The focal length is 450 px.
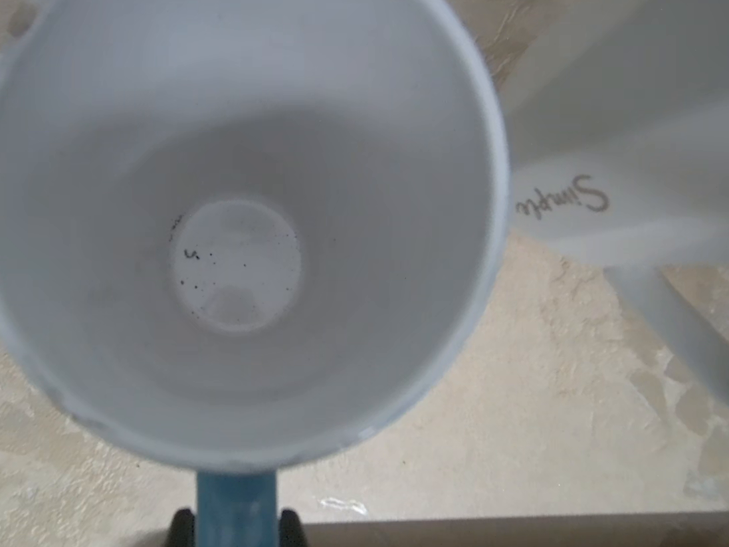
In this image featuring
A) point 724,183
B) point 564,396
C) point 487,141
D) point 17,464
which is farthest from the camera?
point 564,396

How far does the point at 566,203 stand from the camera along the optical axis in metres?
0.135

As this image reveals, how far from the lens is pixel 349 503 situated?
169 millimetres

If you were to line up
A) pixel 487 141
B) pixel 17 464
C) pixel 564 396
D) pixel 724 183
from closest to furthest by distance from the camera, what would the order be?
1. pixel 487 141
2. pixel 724 183
3. pixel 17 464
4. pixel 564 396

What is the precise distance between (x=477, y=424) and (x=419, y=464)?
0.088 ft

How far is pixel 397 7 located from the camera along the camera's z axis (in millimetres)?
75

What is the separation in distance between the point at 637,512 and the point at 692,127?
0.514 feet

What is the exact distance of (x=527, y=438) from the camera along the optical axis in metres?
0.190

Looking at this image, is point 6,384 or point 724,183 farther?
point 6,384

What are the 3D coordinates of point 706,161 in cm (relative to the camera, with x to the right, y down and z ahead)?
(6.1, -1.9, 10.1)

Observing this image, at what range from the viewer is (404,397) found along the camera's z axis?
6.6 cm

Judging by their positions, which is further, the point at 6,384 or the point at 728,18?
the point at 6,384

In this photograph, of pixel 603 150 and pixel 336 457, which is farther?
pixel 336 457

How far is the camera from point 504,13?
0.662ft

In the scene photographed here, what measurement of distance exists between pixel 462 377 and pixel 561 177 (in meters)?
0.083

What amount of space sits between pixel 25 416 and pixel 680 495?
0.823ft

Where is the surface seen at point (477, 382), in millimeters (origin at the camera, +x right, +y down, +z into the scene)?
(41, 39, 186)

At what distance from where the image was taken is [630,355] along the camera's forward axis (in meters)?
0.204

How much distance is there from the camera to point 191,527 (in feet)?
0.265

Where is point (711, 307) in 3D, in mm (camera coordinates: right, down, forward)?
(132, 13, 215)

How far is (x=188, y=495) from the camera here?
152 mm

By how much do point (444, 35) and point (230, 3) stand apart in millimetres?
37

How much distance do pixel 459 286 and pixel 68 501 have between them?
15.6 cm
